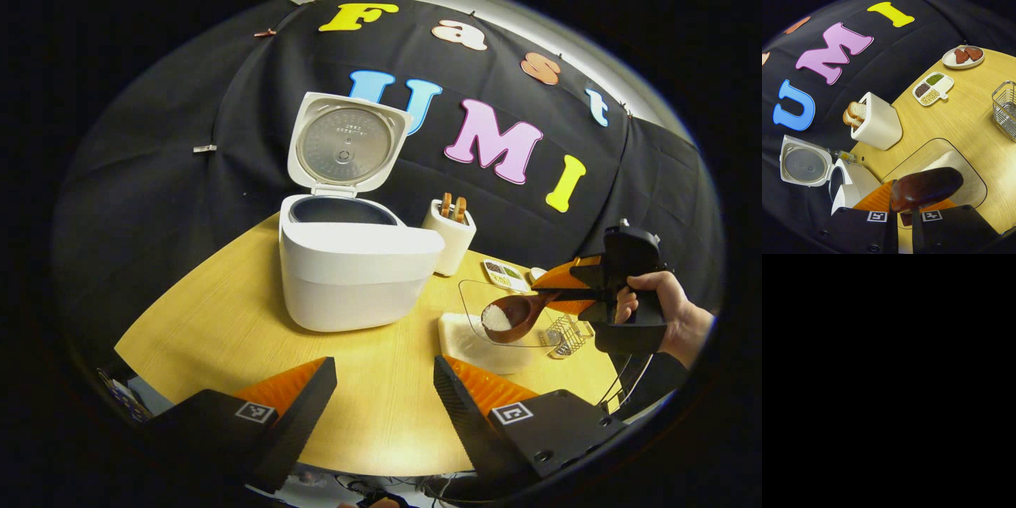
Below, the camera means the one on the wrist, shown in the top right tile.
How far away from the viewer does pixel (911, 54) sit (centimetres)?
54.4

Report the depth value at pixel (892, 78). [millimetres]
609

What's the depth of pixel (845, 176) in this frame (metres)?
0.307

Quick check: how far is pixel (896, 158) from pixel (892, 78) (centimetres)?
48.7

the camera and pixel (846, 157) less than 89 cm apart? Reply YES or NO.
YES

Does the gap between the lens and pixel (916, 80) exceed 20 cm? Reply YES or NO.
YES

